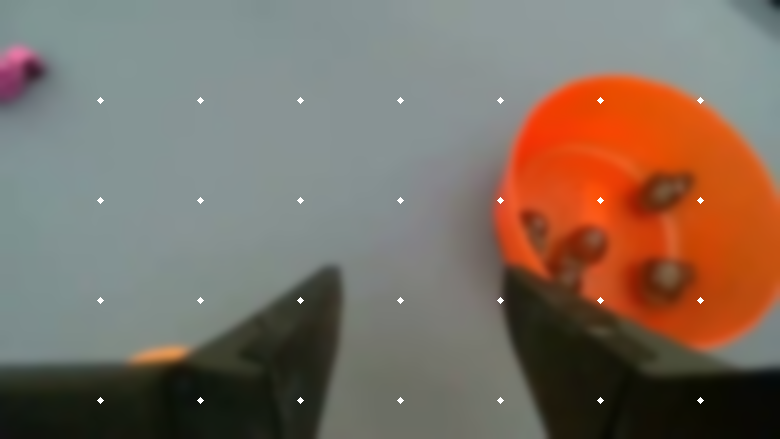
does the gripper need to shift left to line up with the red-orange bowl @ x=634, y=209 No.
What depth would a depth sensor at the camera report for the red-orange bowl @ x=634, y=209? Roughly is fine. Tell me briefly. Its depth is about 20 cm.
